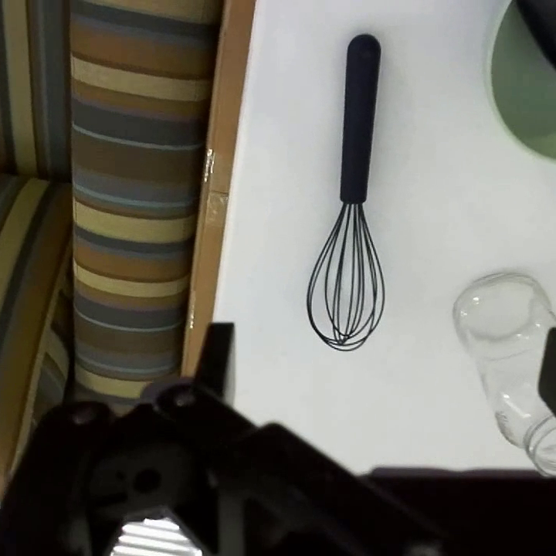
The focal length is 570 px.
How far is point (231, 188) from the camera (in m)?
0.48
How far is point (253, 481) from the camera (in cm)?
8.6
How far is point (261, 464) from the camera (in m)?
0.09
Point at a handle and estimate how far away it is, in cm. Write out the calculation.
Pixel: (365, 47)
Opposite edges: (350, 202), (365, 34)
Apparent span = √((365 − 350)² + (202 − 34)²) = 169 px
Real span ≈ 12.7 cm
Depth = focal length × real span / apparent span = 570 × 12.7 / 169 = 42.8 cm
